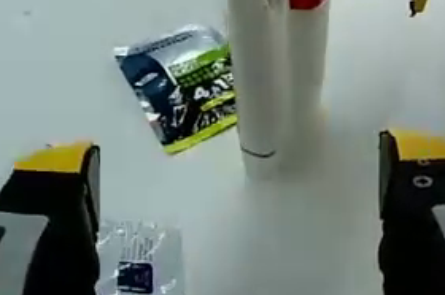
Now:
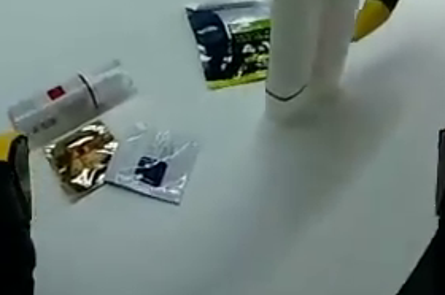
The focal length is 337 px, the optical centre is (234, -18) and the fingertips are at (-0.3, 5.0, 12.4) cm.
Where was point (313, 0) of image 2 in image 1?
[281, 28]
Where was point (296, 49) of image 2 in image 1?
[268, 93]
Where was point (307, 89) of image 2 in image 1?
[288, 138]
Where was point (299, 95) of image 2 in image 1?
[281, 148]
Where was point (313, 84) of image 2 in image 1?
[294, 130]
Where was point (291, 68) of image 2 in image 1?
[267, 117]
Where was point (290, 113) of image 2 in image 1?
[272, 170]
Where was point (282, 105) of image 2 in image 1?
[262, 163]
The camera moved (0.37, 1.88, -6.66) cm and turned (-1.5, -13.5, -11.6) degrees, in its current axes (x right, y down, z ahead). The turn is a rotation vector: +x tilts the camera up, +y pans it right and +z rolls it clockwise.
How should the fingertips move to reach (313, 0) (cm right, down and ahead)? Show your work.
In image 1: (281, 28)
Lens distortion: small
Corrected for the turn = (281, 28) rotated by (1.5, 13.5, 11.6) degrees = (355, 39)
Shift in x = 355 - 313 = 42 px
Pixels from centre = 355 - 234 = 121 px
Depth = (focal length * move right - pixels from centre * move ahead) / shift = (337 * 0.37 - 121 * (-6.66)) / 42 = (124.69 - (-805.86)) / 42 = 930.55 / 42 = 22.2 cm
Right of the camera = (x - centre x) * depth / focal length = (313 - 234) * 22.2 / 337 = 5.2 cm
Down from the camera = (y - centre y) * depth / focal length = (0 - (-18)) * 22.2 / 337 = 1.2 cm
Offset = (right, down, depth) - fingertips = (5.2, 1.2, 22.2) - (-0.3, 5.0, 12.4) = (5.5, -3.8, 9.8) cm
Between the fingers? no
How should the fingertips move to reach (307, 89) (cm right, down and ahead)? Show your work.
In image 1: (288, 138)
Lens distortion: too large to triangulate
Depth ~ 27.6 cm
Right of the camera ~ 6.3 cm
Down from the camera ~ 9.3 cm
Offset = (right, down, depth) - fingertips = (6.3, 9.3, 27.6) - (-0.3, 5.0, 12.4) = (6.6, 4.3, 15.2) cm
Between the fingers? no
